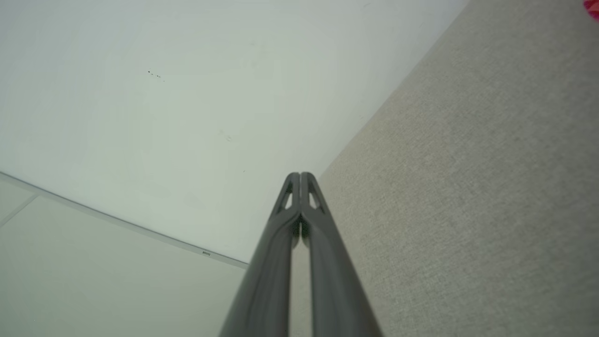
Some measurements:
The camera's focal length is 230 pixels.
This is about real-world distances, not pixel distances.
Q1. distance from pixel (107, 29) to pixel (410, 13)?
A1. Approx. 74.9 cm

Q2. I want to know how far pixel (297, 40) is from pixel (172, 48).
A2. Approx. 32.5 cm

Q3. What's the spatial distance between pixel (499, 215) and pixel (398, 314)?
A3. Approx. 11.7 cm

Q4. Let me know the depth of pixel (398, 314).
A4. Approx. 19.6 cm

Q5. Pixel (410, 13) or pixel (441, 246): which one is nearer the camera?
A5. Pixel (441, 246)

Q6. How far away from the viewer does pixel (107, 29) sit?
A6. Approx. 56.6 cm

